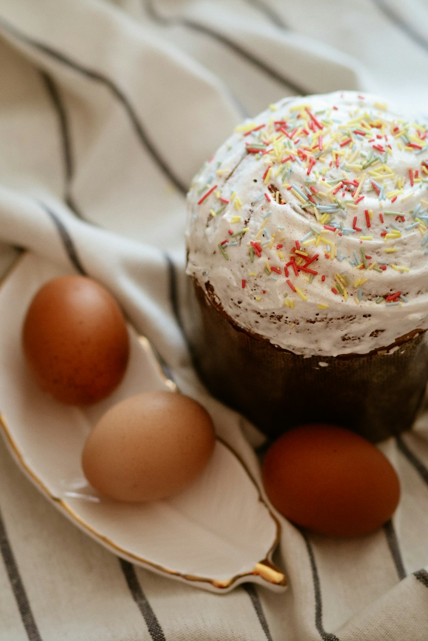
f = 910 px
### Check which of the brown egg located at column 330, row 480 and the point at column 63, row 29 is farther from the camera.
point at column 63, row 29

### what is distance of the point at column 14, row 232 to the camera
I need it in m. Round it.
0.42

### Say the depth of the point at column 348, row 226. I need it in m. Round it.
0.34

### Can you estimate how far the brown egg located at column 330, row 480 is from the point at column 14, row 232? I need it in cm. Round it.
18

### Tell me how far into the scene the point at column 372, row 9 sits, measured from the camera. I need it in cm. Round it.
48

